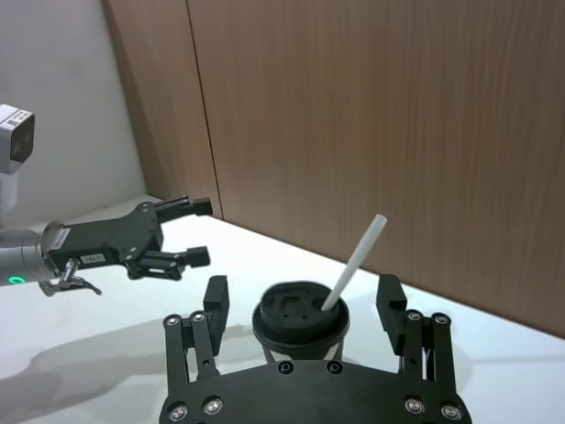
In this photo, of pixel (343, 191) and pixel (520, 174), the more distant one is pixel (343, 191).
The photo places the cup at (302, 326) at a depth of 32 centimeters.
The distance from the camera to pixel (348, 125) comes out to 46 centimeters.
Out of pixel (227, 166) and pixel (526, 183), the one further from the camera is pixel (227, 166).
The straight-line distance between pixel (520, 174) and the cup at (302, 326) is 25 centimeters.
